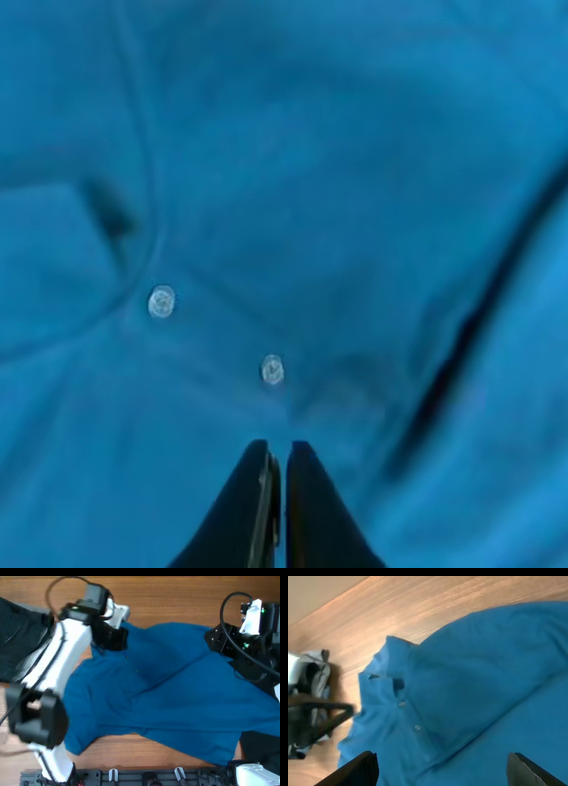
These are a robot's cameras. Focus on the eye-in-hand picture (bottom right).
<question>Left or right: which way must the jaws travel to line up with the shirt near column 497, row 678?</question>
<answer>Should be right.</answer>
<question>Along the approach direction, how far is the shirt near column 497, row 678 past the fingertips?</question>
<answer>25.2 centimeters along the approach axis.</answer>
